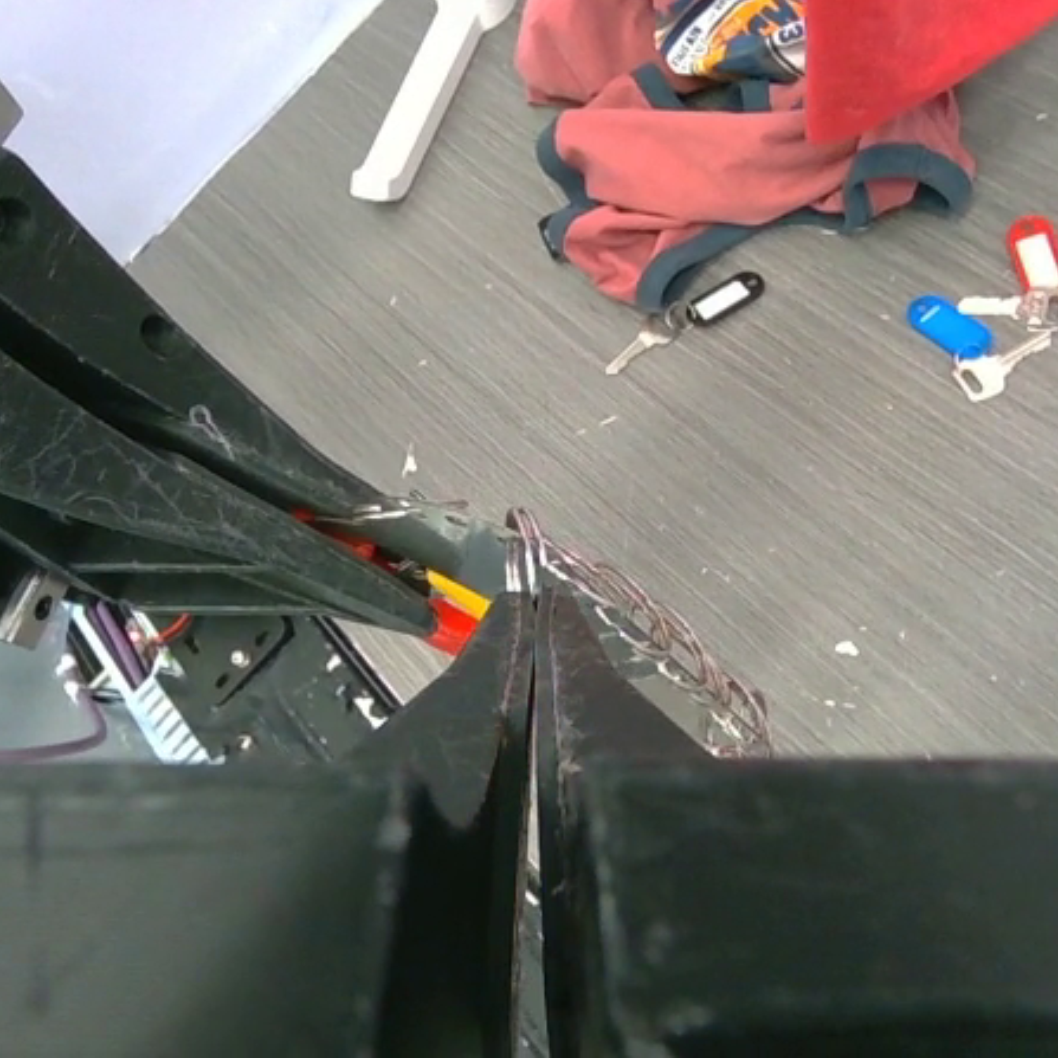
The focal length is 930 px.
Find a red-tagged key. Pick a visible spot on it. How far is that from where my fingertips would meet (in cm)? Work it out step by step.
Where the fingertips would meet: at (534, 612), depth ≈ 14.9 cm
Red-tagged key: at (1037, 252), depth ≈ 48.4 cm
Forward = object depth - fingertip depth = 48.4 - 14.9 = 33.5 cm
Right of the fingertips ≈ 25.9 cm
Down from the fingertips ≈ -14.8 cm
Total distance = sqrt(forward^2 + right^2 + down^2) = sqrt(33.5^2 + 25.9^2 + (-14.8)^2) = 44.9 cm
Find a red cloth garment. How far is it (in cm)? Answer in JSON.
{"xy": [917, 5], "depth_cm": 35.3}
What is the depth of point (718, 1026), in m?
0.029
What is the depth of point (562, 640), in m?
0.117
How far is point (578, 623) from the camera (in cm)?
12.5
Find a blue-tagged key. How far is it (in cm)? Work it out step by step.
Location: (936, 318)
Edge pixels: (912, 303), (989, 354)
Size in the image = sqrt((989 - 912)^2 + (354 - 303)^2) = 92 px
True size ≈ 4.9 cm
Depth = focal length * true size / size in the image = 930 * 4.9 / 92 = 49.5 cm
